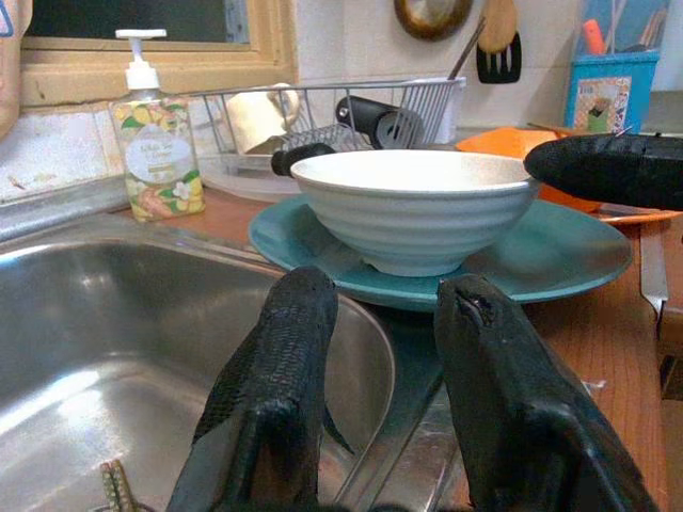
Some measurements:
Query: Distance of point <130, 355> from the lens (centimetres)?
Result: 43.9
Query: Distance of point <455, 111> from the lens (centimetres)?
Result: 67.8
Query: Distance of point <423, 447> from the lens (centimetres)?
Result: 16.6
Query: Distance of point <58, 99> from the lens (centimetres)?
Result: 47.5
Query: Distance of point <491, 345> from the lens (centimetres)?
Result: 7.0
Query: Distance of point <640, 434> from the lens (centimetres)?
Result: 17.3
